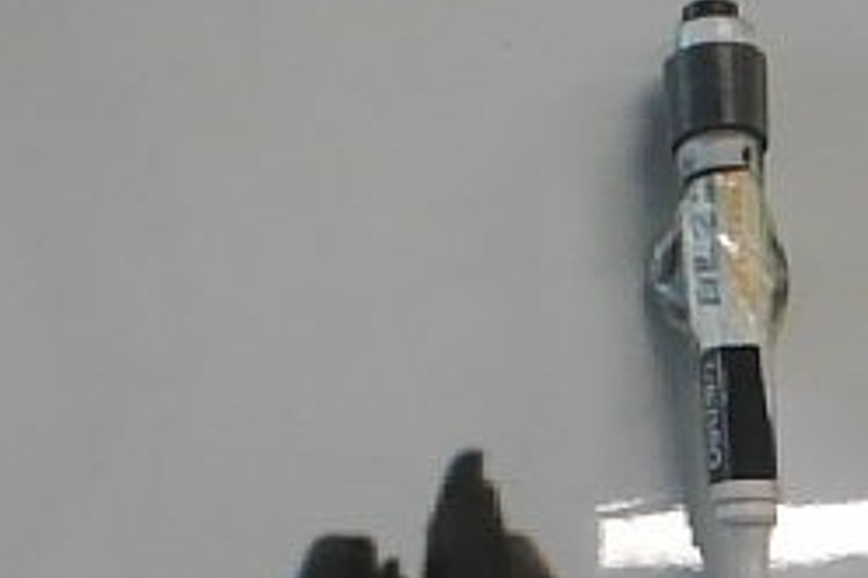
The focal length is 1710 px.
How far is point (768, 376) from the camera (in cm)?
35.9
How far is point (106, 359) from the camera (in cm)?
38.9
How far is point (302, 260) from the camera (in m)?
0.393
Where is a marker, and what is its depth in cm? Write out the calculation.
Position in the image: (719, 264)
Edge pixels: (721, 1), (721, 534)
Size in pixels = 534 - 1 = 533 px
Physical size ≈ 11.6 cm
Distance from the camera = focal length · physical size / size in pixels = 1710 · 11.6 / 533 = 37.2 cm
